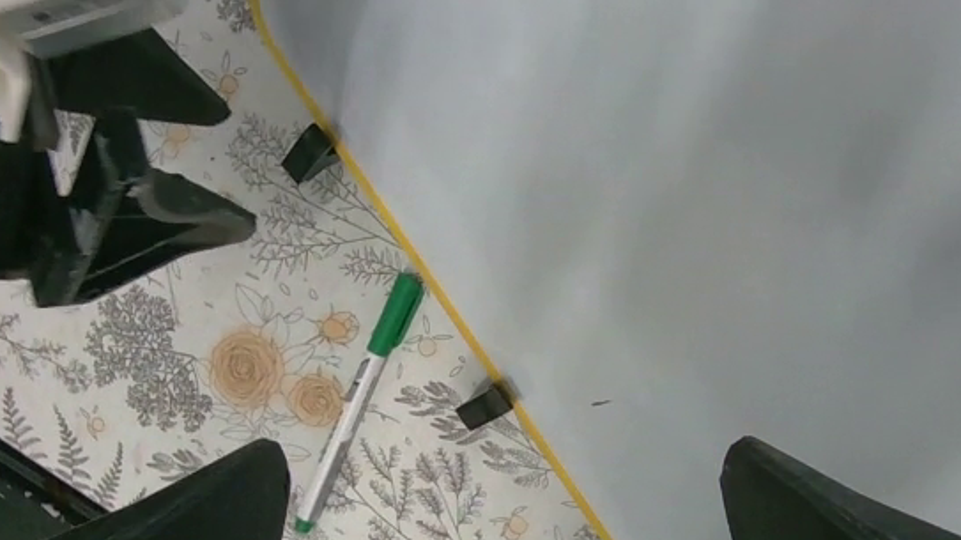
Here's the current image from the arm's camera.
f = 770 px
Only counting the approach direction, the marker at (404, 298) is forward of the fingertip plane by 18 centimeters.
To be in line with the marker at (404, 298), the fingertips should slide 5 centimeters to the left.
